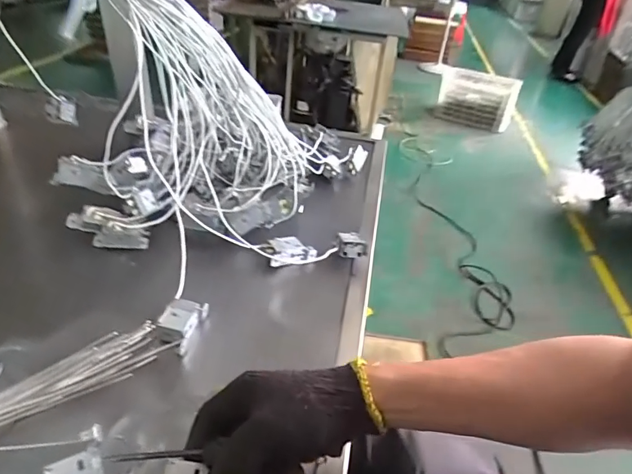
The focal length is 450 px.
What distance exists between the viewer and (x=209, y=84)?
52.3 centimetres

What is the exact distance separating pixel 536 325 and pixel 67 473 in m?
1.652

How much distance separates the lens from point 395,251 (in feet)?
5.936

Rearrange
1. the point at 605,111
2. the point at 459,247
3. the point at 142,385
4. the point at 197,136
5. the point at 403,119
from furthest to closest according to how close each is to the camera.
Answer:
the point at 403,119 > the point at 605,111 > the point at 459,247 > the point at 197,136 > the point at 142,385

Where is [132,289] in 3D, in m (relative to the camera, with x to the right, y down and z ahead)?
(-0.252, 0.072, 0.612)

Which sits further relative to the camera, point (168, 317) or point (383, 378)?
point (168, 317)

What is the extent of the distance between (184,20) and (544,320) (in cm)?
163.1

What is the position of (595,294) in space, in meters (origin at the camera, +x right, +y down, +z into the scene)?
(1.067, 0.221, 1.706)

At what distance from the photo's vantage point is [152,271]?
2.030 ft

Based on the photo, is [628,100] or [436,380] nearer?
[436,380]

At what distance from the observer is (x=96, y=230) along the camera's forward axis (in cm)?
60.3

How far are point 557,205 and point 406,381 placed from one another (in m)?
2.327

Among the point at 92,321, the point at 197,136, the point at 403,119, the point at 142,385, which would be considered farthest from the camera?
the point at 403,119

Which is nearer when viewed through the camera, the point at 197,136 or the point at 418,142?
the point at 197,136

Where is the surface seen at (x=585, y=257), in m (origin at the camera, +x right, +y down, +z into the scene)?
(1.112, 0.085, 1.842)

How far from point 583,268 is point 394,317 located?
0.807 meters

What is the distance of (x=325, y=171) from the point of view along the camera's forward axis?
779 millimetres

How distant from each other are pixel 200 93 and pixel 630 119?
86.54 inches

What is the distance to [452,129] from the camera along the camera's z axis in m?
2.716

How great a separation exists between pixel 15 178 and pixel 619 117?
2.427 metres

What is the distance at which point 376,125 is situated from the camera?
2.577 metres

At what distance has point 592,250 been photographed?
198.0 cm

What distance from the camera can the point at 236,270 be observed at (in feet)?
2.023
